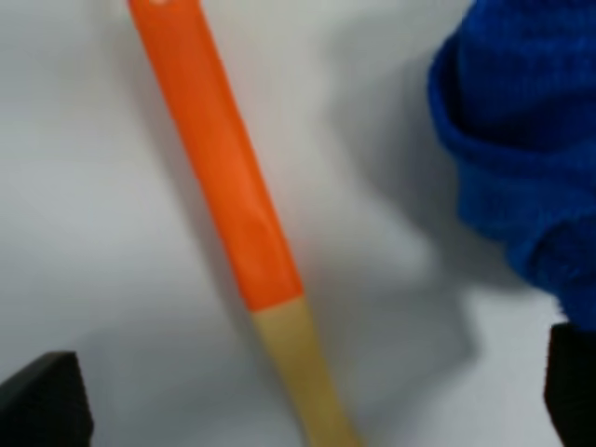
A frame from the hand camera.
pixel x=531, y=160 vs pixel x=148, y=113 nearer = pixel x=531, y=160
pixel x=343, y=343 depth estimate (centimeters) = 14.2
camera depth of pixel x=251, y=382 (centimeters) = 14.2
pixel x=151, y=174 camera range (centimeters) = 13.8
